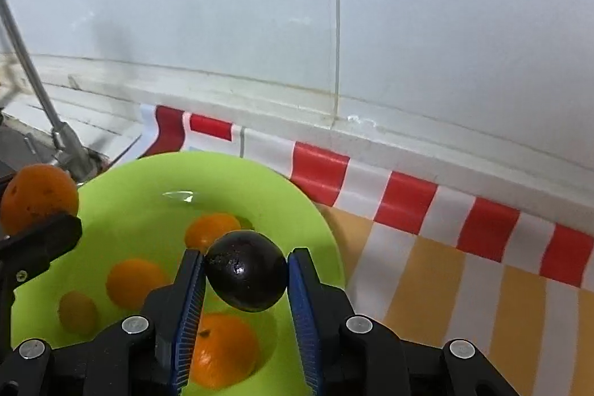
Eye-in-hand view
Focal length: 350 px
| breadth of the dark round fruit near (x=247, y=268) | 30 millimetres |
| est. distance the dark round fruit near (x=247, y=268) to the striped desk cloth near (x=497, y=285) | 181 millimetres |
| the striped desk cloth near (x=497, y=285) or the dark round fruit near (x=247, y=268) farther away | the striped desk cloth |
